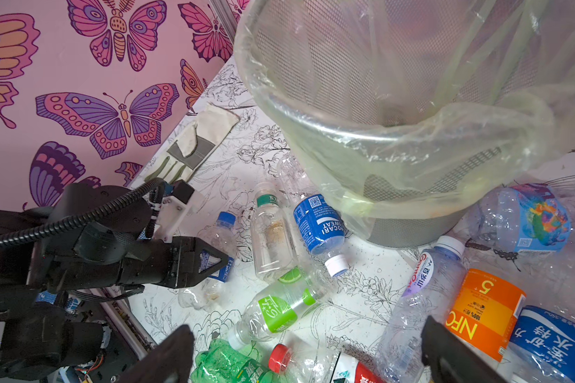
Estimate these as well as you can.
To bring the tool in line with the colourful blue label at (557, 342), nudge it right.
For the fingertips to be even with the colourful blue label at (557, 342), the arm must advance 9.2 centimeters.
